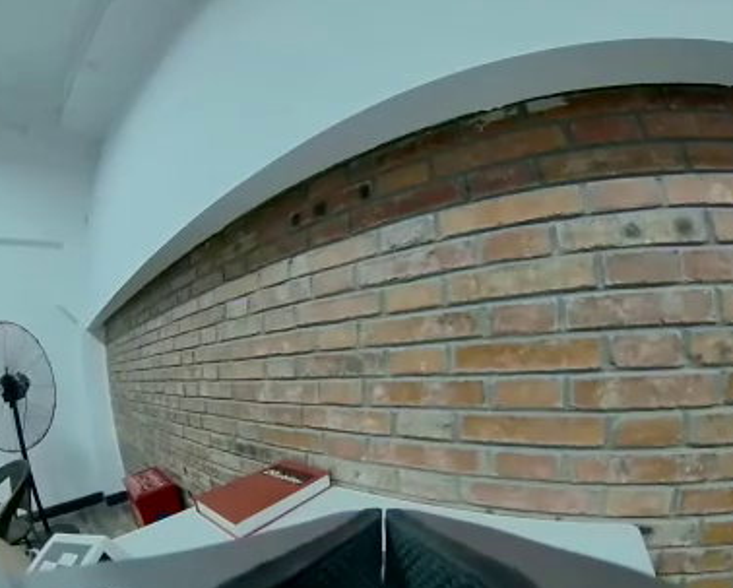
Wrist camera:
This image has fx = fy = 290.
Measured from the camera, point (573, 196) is 38cm away.
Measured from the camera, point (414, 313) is 50cm away.
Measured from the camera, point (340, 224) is 62cm away.
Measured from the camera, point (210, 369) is 86cm away.
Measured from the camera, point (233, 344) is 79cm away.
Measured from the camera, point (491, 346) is 42cm away.
